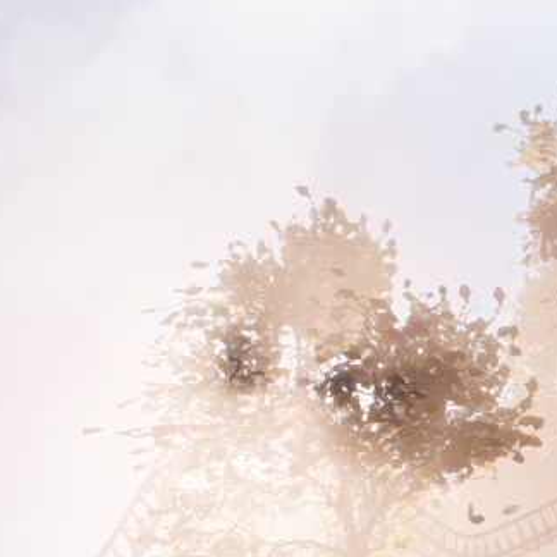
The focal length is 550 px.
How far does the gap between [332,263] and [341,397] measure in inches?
227

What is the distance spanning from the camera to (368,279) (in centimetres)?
1953

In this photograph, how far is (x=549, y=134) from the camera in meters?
29.2

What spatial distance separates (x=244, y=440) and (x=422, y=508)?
8666 millimetres

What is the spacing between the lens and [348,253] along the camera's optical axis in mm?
17773

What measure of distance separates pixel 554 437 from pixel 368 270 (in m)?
43.3

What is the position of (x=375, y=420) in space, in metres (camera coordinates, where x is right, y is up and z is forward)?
(2.45, -3.43, 13.25)

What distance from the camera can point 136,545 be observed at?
85.1ft

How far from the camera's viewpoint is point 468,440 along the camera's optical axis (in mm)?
14085

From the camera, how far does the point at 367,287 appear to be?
1802 cm

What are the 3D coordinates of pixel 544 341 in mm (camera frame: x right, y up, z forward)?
(27704, -6489, 53912)

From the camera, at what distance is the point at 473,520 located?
10.5m

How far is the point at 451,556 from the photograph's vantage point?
31871 mm

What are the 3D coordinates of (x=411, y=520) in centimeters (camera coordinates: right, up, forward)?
(456, -801, 1811)

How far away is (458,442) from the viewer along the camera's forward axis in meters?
14.2
